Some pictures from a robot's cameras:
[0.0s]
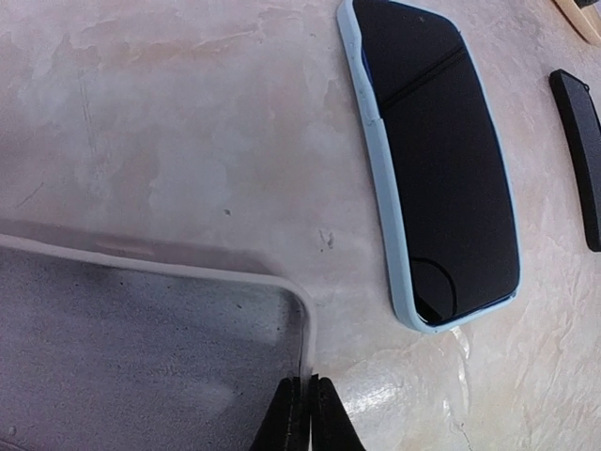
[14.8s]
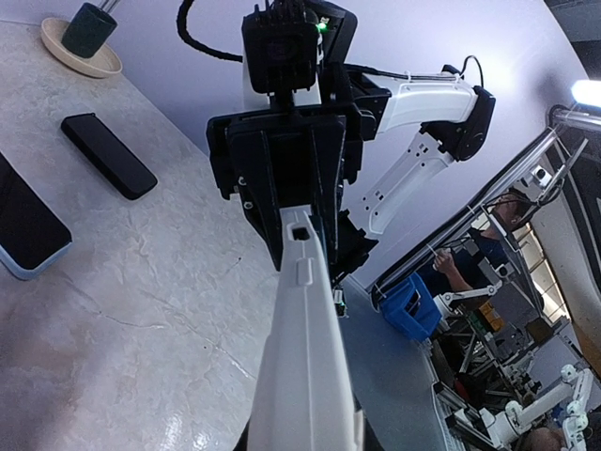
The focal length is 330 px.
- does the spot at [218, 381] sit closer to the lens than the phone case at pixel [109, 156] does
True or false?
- True.
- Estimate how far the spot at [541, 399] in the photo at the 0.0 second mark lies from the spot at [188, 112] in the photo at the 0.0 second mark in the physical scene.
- 0.25 m.
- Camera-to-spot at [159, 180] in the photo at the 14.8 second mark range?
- 0.45 m.
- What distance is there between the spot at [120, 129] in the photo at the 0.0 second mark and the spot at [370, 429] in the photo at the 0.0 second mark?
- 0.14 m.
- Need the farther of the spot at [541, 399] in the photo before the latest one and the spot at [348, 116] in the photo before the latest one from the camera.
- The spot at [541, 399] in the photo before the latest one.
